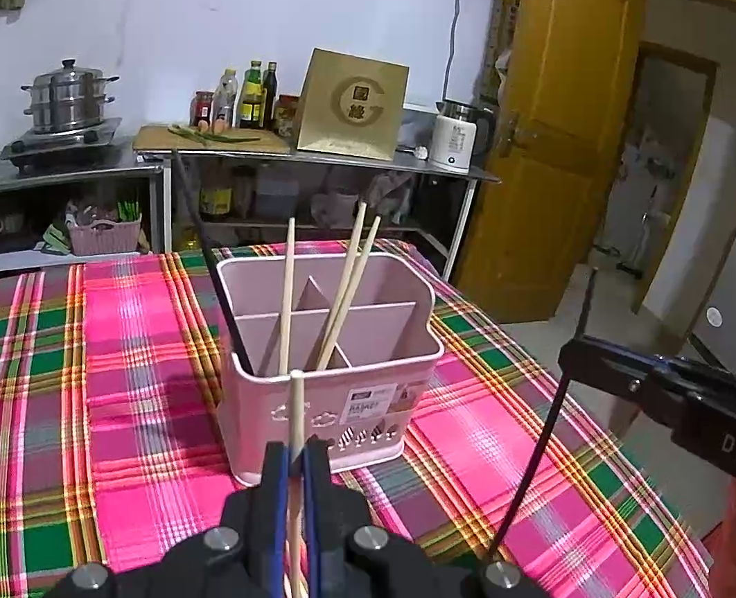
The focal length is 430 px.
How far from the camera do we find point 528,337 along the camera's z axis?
201.2 centimetres

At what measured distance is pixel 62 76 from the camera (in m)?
0.85

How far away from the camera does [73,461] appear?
0.821 ft

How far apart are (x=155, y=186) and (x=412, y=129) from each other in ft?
3.04

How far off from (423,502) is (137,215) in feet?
3.62

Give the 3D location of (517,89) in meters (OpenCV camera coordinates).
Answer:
(0.578, -0.775, 1.380)

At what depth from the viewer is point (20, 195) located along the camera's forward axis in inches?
37.41

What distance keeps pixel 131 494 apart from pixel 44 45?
5.128ft

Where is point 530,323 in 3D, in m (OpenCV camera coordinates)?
(0.867, 0.114, 2.148)

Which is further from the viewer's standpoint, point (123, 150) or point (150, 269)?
point (123, 150)

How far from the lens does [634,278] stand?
3508mm

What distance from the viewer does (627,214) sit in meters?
3.40

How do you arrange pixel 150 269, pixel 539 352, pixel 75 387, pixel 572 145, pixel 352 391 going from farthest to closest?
pixel 539 352, pixel 572 145, pixel 150 269, pixel 75 387, pixel 352 391

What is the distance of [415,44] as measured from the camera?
5.012ft

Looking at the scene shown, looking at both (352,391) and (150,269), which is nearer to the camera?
(352,391)

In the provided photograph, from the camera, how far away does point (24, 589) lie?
0.15 metres

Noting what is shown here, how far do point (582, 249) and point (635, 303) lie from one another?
1.23 metres

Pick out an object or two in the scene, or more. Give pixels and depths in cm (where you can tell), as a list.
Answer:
- kettle (455, 141): 132.4 cm
- pink divided utensil holder (334, 381): 25.8 cm
- wooden chopstick (296, 421)
- steel pot (66, 96): 88.3 cm
- wooden door (547, 145): 157.3 cm
